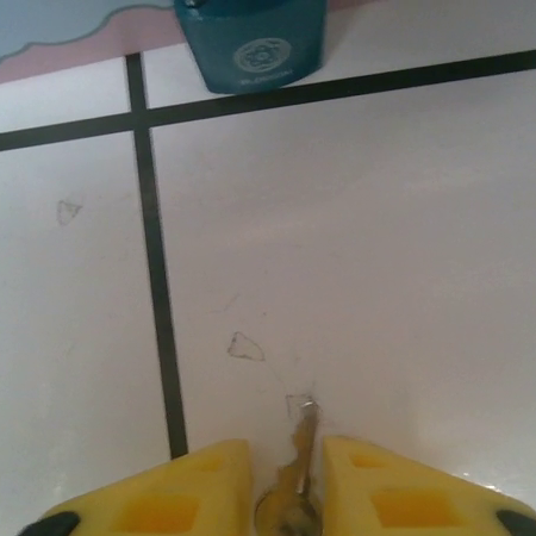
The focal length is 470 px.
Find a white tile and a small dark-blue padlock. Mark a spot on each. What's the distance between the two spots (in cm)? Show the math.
White tile: pixel (27, 392), depth ≈ 9.8 cm
Small dark-blue padlock: pixel (249, 44), depth ≈ 7.9 cm
Offset in the image plane ≈ 7.9 cm
Depth offset = 9.8 − 7.9 = 1.9 cm
Straight-line distance = √(offset in the image plane² + depth offset²) = √(7.9² + 1.9²) = 8.1 cm
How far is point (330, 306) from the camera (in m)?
0.094
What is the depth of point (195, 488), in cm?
7.2
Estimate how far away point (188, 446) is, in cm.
9.6
